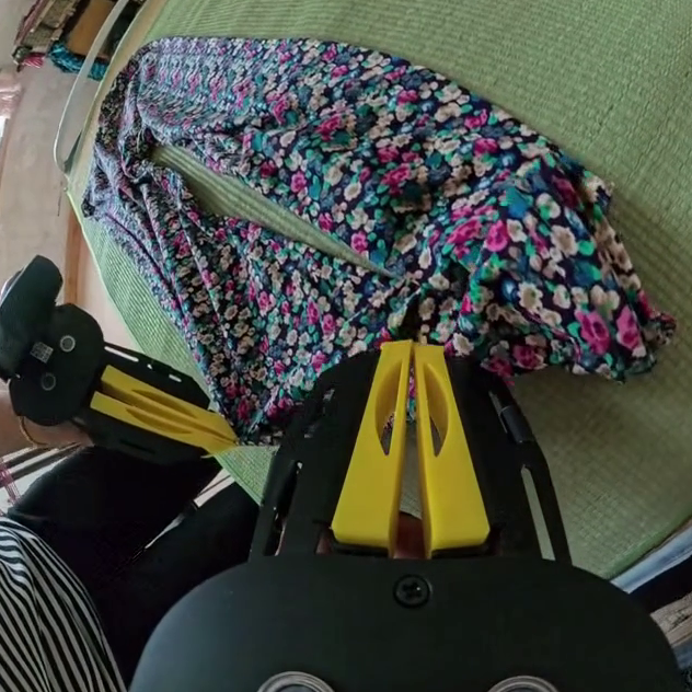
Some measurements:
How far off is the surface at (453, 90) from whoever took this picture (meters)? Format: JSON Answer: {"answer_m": 0.14}
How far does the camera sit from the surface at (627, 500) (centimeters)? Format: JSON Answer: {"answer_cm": 13}
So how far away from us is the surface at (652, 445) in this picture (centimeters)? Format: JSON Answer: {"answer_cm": 11}
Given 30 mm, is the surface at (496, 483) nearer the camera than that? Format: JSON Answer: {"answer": false}
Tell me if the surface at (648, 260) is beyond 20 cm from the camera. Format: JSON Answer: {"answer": false}
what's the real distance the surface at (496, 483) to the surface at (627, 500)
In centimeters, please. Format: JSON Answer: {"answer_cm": 17}
